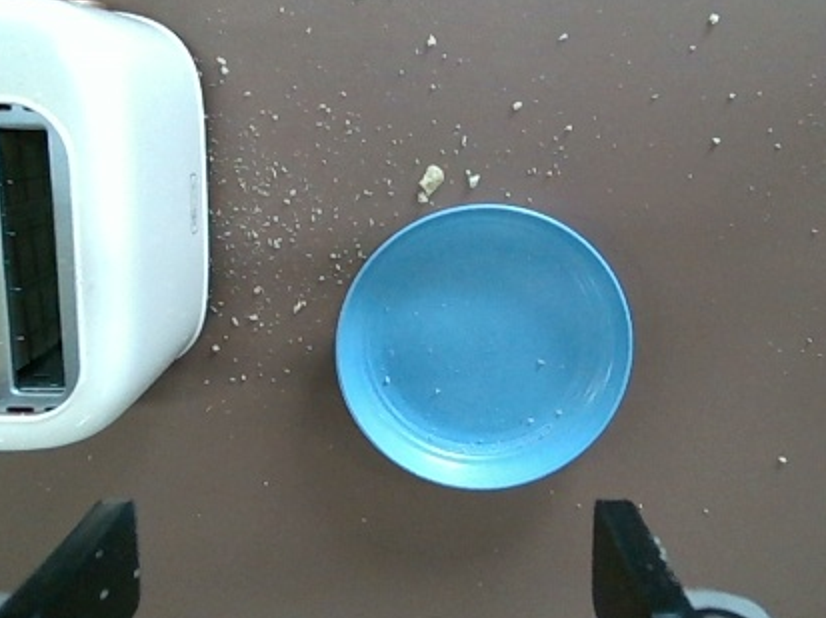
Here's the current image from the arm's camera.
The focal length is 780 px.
<question>To avoid the blue plate at (483,351), does the gripper go right or left?</question>
<answer>left</answer>
<question>Would 10 cm of travel straight ahead put the fingertips further forward than the toaster? (Y/N)</question>
<answer>N</answer>
<question>Is the blue plate at (483,351) to the left or right of the toaster in the image?</question>
<answer>right</answer>
